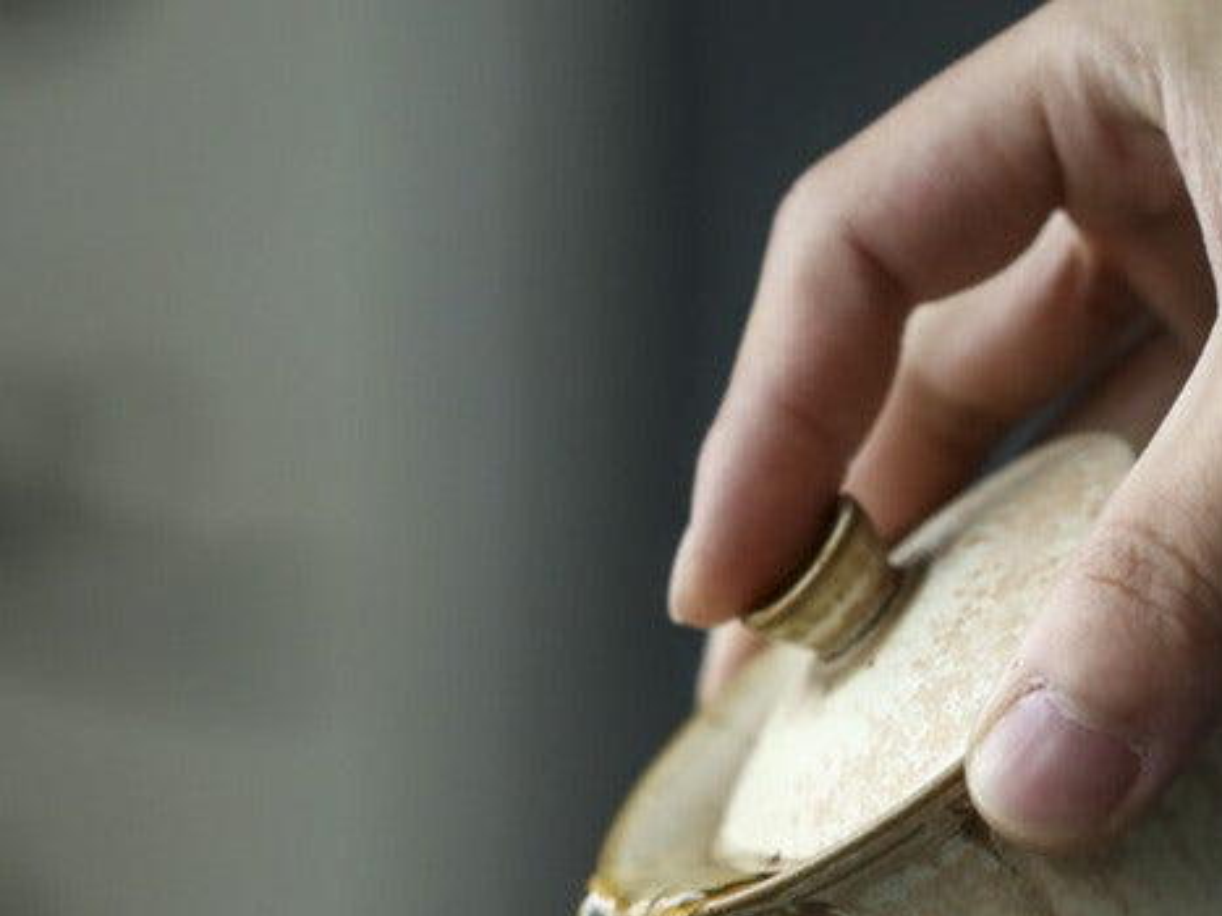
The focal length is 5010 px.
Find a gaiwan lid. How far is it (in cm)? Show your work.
Pixel: (901, 650)
Endpoints: (723, 864), (1084, 435)
Size in pixels = √((1084 - 723)² + (864 - 435)²) = 561 px
Actual size ≈ 6.7 cm
Depth = focal length × actual size / size in pixels = 5010 × 6.7 / 561 = 59.8 cm
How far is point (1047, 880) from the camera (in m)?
0.572
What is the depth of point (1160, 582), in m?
0.558
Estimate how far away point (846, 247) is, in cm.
66.7
